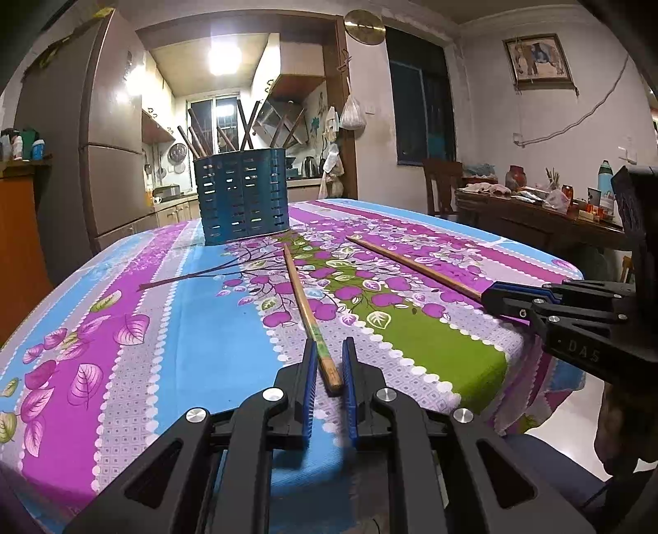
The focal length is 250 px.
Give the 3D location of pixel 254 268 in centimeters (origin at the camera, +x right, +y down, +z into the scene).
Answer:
(-7.8, -1.3, 26.1)

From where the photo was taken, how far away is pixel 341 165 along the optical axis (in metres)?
1.58

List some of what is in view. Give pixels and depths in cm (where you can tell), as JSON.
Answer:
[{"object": "cluttered side table", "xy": [535, 210], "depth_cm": 66.4}, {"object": "refrigerator", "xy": [103, 136]}]

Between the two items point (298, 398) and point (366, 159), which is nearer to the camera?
point (298, 398)

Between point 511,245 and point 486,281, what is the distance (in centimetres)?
17.6

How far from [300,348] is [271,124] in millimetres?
2861

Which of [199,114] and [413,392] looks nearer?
[413,392]

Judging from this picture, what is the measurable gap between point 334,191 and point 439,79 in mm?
1633

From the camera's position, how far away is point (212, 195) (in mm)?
339

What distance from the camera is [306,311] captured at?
0.560 feet

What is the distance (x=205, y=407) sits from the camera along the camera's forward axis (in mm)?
98

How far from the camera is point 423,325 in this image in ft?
0.50

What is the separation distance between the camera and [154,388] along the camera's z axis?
0.10m

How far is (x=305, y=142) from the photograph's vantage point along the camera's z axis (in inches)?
85.44

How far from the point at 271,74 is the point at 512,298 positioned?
2339 mm

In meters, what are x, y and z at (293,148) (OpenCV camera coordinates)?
(-0.373, -1.429, 2.473)

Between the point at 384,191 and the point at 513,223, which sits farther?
the point at 384,191

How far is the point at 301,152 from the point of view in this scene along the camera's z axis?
233.7 centimetres
